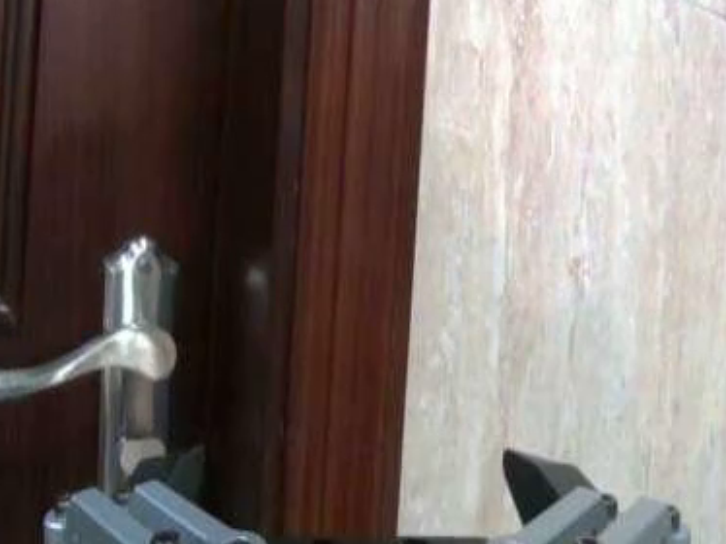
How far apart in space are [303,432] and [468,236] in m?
0.133

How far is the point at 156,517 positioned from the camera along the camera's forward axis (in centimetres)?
13.1

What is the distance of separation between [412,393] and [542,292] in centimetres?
10.6

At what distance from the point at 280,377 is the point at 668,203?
305 mm

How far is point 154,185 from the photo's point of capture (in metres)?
0.366

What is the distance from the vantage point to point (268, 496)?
12.83 inches

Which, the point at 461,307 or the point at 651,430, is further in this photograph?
the point at 651,430

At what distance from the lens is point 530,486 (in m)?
0.178

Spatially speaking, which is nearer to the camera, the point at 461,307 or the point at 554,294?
the point at 461,307

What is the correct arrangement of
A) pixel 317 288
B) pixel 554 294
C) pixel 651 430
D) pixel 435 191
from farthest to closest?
pixel 651 430
pixel 554 294
pixel 435 191
pixel 317 288

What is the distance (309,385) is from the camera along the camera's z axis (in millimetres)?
315

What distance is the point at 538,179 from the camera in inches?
15.71

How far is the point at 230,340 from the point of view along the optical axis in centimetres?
36.3

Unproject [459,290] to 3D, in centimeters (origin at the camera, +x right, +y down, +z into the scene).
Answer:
(5.6, 0.8, 37.2)

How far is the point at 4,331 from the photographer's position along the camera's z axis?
0.334m

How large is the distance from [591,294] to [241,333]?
9.12 inches

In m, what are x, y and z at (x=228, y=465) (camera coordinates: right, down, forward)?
(-0.078, 0.083, 0.361)

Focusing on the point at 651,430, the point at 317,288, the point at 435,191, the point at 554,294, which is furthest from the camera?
the point at 651,430

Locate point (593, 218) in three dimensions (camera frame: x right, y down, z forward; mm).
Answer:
(151, -27, 424)

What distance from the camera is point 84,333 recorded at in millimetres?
353

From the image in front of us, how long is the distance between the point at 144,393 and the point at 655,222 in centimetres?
35.4

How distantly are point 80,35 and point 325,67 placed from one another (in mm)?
146

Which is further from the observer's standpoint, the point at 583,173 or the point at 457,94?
the point at 583,173
